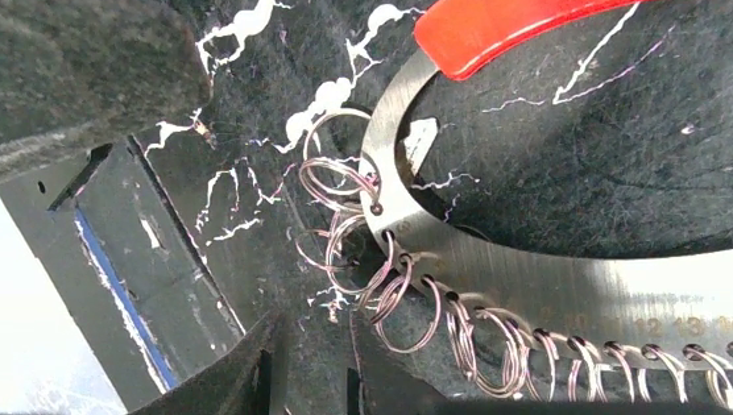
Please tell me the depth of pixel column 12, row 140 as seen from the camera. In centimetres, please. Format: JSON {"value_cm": 5.8}
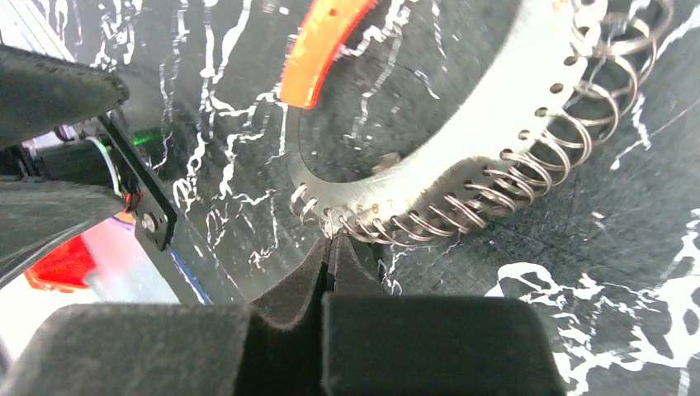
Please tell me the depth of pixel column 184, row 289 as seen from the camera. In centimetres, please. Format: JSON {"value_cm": 37.1}
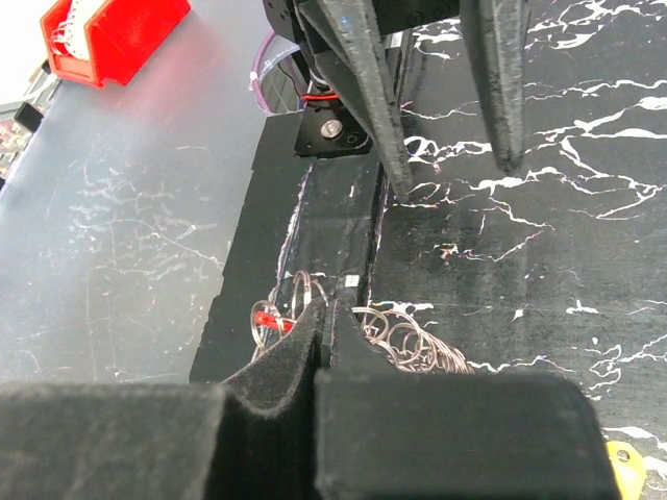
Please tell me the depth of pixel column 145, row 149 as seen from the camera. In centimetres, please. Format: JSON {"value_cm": 49.9}
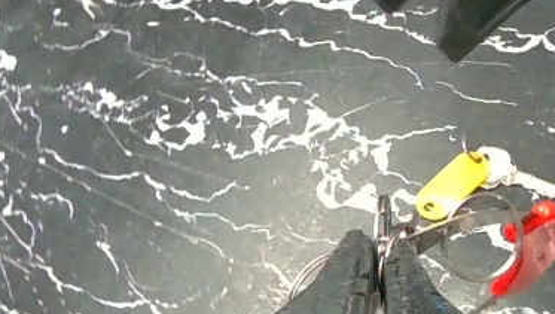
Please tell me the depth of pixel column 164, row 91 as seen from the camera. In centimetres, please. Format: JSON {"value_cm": 46.8}
